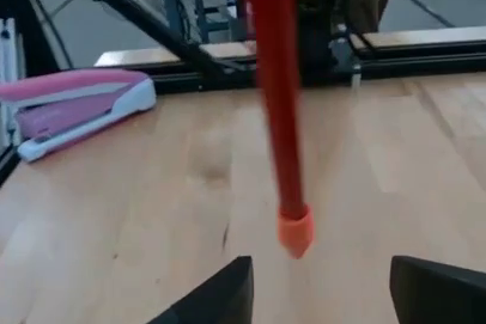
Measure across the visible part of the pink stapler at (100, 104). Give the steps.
True size ≈ 15.1 cm
Edge pixels: (17, 122), (154, 94)
Apparent size = √((154 − 17)² + (122 − 94)²) = 140 px
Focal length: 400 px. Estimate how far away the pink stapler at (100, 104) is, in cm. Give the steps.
Distance = focal length × true size ÷ apparent size = 400 × 15.1 ÷ 140 = 43.1 cm
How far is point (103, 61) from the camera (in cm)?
61.9
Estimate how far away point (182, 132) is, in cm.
45.8
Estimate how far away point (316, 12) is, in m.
0.487
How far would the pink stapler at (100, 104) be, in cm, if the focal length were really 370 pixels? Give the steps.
Distance = focal length × true size ÷ apparent size = 370 × 15.1 ÷ 140 = 39.9 cm
